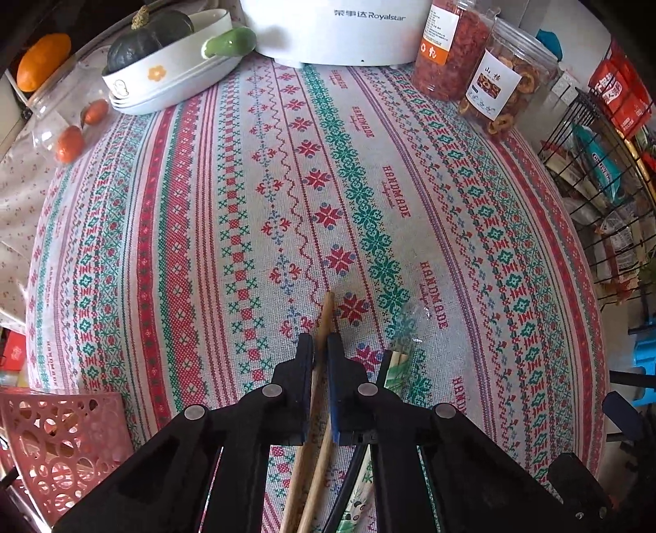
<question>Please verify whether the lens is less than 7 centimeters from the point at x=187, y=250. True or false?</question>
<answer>False</answer>
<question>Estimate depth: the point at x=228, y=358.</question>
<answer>12.7 centimeters</answer>
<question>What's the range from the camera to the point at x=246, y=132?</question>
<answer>17.1 centimeters</answer>
